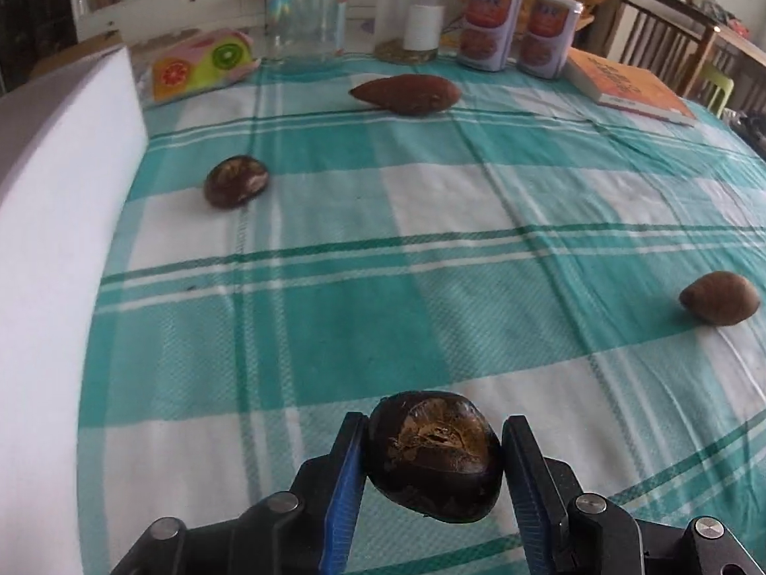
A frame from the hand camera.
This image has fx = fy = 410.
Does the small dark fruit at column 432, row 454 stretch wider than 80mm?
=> no
